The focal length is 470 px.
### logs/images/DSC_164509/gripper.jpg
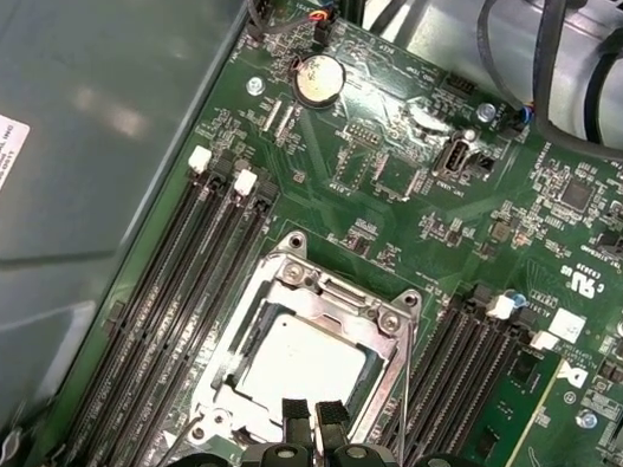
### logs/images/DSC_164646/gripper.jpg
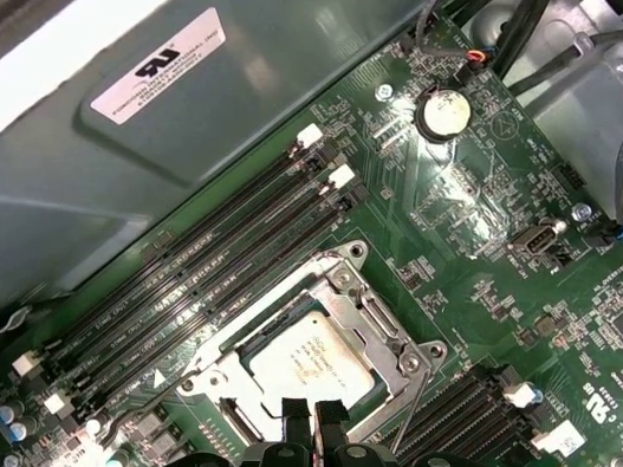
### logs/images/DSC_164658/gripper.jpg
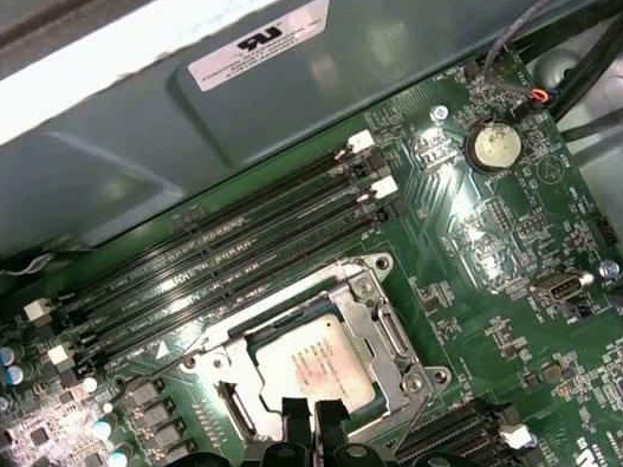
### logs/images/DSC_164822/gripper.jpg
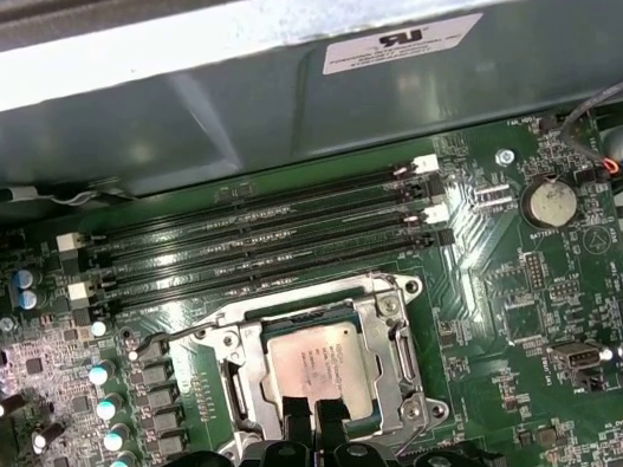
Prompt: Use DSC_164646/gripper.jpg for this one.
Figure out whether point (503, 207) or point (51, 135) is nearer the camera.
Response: point (51, 135)

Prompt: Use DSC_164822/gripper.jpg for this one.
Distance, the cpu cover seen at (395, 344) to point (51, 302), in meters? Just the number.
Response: 0.150

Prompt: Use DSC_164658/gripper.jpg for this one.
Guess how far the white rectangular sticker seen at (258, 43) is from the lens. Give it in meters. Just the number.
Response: 0.091

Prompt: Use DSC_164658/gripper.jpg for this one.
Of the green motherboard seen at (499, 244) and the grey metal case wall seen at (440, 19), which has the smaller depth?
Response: grey metal case wall

